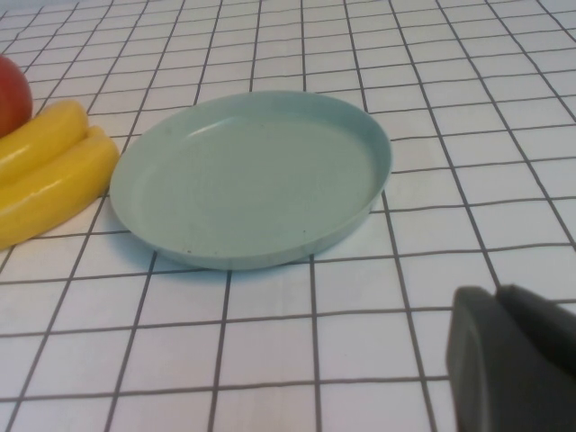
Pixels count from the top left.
Input: I want to know how far the surface at (x=446, y=201) is from the camera. Use cm. Roughly is fine. Just the number.
Output: 35
Input: If I'm looking through this camera, how far away is the surface at (x=313, y=230) in cm? Roughly is fine. Just the number.
Output: 34
Input: Which is farther away in this picture, the surface at (x=499, y=138) or the surface at (x=409, y=89)?
Output: surface at (x=409, y=89)
Input: Quick one: depth of the surface at (x=142, y=265) in cm? Roughly is fine. Just the number.
Output: 34
Input: What's the distance from my viewpoint to the surface at (x=60, y=211) in cm? Roughly is fine. Just the number.
Output: 37
Input: Please estimate how far the surface at (x=142, y=265) lies from the surface at (x=64, y=201). Use cm. Roughly is fine. Just the number.
Output: 8
Input: Let me know the depth of the surface at (x=64, y=201). Use cm. Roughly is fine. Just the number.
Output: 37
